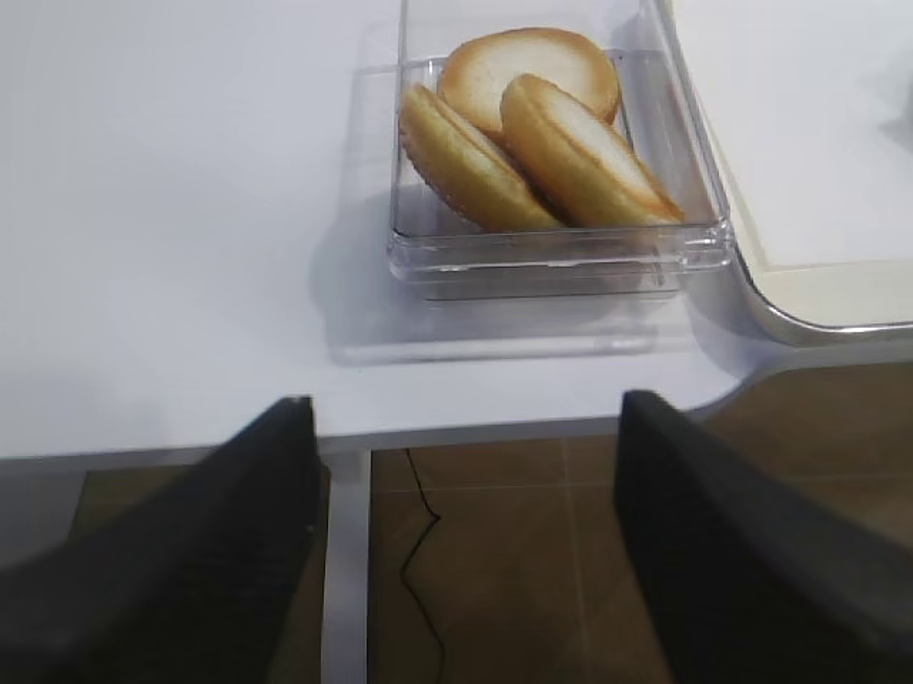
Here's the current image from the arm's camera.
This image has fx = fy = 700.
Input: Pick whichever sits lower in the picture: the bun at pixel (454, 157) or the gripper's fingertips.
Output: the gripper's fingertips
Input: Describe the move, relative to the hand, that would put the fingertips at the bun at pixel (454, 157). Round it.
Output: 0 centimeters to the left; 3 centimeters up; 16 centimeters forward
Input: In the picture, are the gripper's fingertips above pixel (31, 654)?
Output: yes
